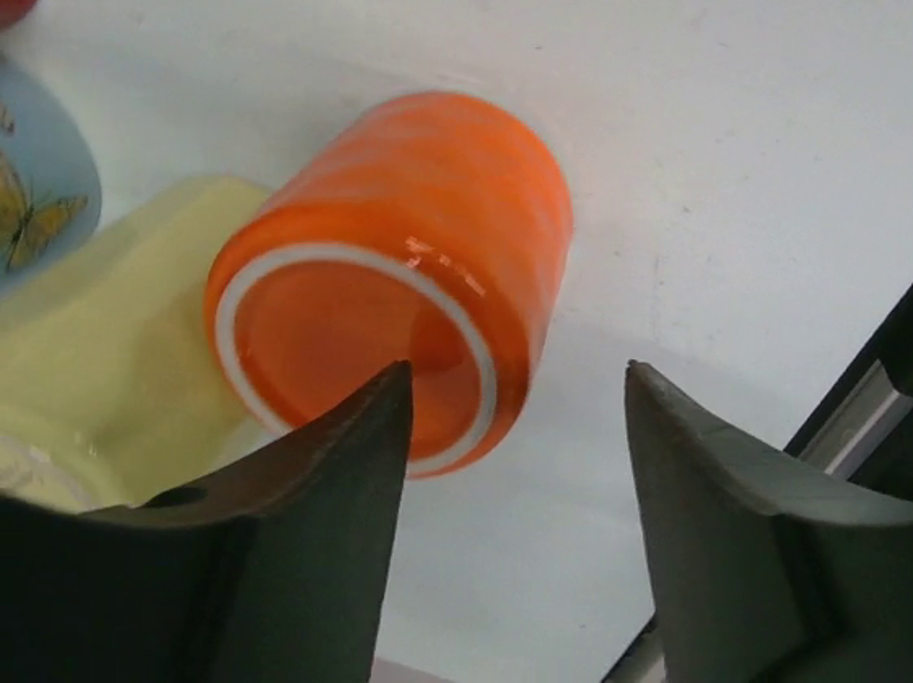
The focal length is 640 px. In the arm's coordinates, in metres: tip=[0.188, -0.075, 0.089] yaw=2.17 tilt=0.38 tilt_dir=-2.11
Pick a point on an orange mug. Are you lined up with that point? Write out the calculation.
Orange mug: at (414, 244)
Where the gripper would land: (518, 372)
Gap right in the image ≈ -0.021 m
Gap up in the image ≈ 0.034 m
Image right, in the arm's axes = (cos(yaw), sin(yaw)) = (cos(2.17), sin(2.17)) = (-0.564, 0.826)
Image up, in the arm's axes = (-sin(yaw), cos(yaw)) = (-0.826, -0.564)
Move = gap right * image right + gap up * image up = -0.021 * (-0.564, 0.826) + 0.034 * (-0.826, -0.564) = (-0.016, -0.037) m
Goal = tip + move = (0.188, -0.075) + (-0.016, -0.037) = (0.172, -0.112) m
Length of the move = sqrt((-0.016)^2 + (-0.037)^2) = 0.040 m
Lined up (within 0.02 m)? 0.040 >= 0.02, so no
